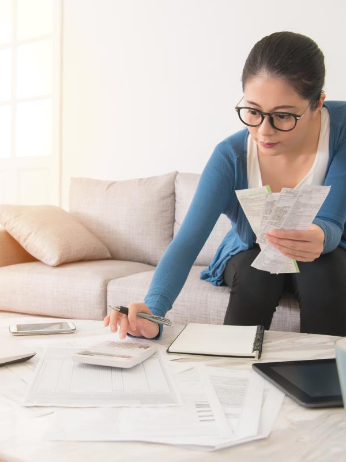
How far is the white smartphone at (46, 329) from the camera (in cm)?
98.8
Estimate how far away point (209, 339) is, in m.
0.865
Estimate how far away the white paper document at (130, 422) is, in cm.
54.6
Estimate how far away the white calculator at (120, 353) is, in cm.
75.9
